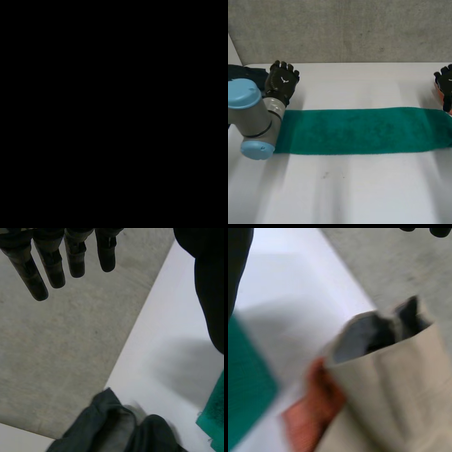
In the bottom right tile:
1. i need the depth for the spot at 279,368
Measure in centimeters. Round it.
25
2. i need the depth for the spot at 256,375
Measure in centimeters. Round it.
23
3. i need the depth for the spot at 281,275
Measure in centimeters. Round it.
34
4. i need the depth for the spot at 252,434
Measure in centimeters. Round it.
20
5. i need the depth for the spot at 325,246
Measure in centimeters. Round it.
57
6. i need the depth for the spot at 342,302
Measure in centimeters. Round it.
48
